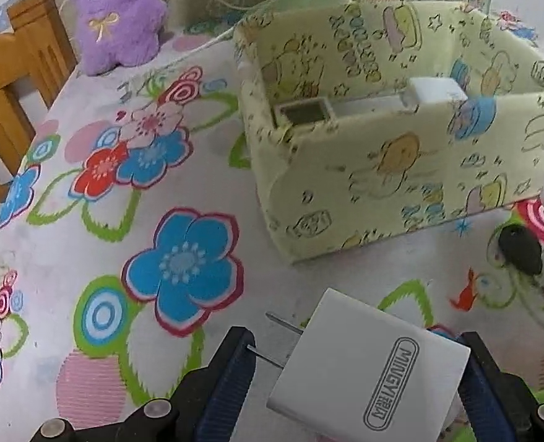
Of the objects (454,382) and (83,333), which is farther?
(83,333)

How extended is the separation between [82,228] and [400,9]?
309 mm

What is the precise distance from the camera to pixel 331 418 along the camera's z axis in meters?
0.09

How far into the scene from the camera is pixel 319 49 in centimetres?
27.5

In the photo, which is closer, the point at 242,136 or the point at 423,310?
the point at 423,310

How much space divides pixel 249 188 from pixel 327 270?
0.304 ft

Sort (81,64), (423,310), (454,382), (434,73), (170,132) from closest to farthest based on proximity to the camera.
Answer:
(454,382), (423,310), (434,73), (170,132), (81,64)

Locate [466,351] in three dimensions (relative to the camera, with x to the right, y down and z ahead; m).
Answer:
(0.052, 0.036, 0.090)

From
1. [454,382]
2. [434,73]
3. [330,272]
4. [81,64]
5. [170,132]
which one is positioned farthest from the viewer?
[81,64]

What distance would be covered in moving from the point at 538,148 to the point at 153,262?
10.27 inches

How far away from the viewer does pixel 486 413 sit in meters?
0.07

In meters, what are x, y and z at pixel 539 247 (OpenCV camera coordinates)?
(0.177, 0.017, 0.207)

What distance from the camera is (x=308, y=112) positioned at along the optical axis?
0.29 metres

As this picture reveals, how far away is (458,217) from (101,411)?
10.15 inches

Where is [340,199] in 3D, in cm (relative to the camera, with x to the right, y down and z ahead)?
(3.5, -1.1, 19.1)

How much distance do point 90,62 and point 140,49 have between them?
3.17 inches

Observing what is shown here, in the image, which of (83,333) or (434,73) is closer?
(83,333)

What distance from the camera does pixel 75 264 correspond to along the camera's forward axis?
10.43 inches

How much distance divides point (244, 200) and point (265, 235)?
0.04 metres

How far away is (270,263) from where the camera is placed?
23.8 cm

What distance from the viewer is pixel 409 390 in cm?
8.7

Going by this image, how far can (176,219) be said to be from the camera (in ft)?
0.90

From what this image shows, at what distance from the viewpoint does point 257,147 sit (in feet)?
0.55
